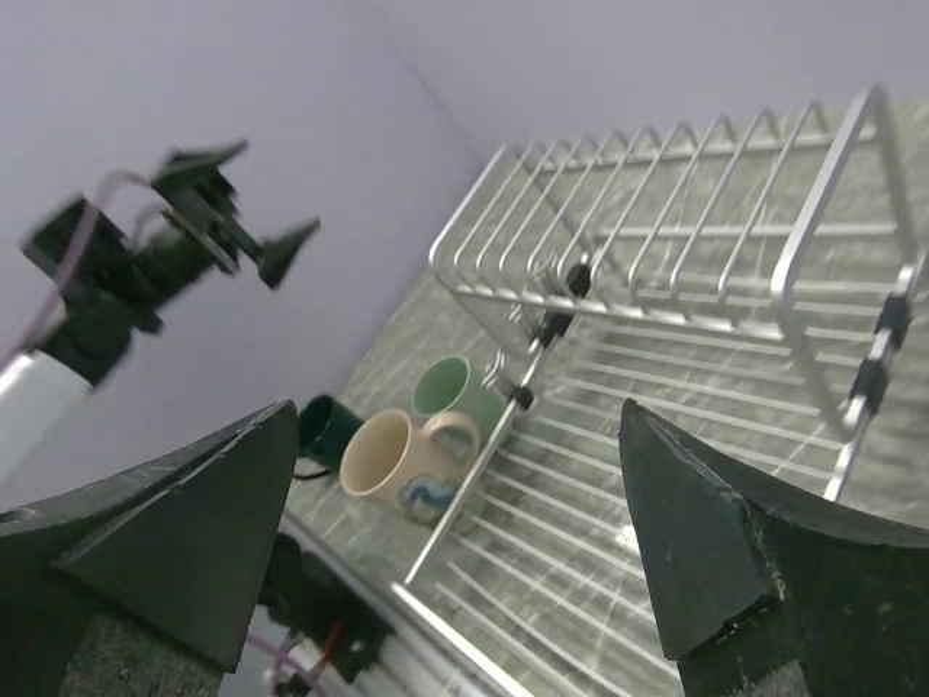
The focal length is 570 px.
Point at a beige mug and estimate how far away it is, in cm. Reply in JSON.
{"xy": [395, 472], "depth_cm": 52.1}
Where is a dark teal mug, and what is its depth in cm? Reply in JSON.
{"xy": [327, 421], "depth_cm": 80.9}
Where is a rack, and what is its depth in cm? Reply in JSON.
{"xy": [762, 247], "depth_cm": 58.8}
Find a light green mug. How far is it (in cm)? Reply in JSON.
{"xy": [450, 385], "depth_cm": 62.9}
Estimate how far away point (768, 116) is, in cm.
69.4
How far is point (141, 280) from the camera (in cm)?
51.6
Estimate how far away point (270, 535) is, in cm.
13.0
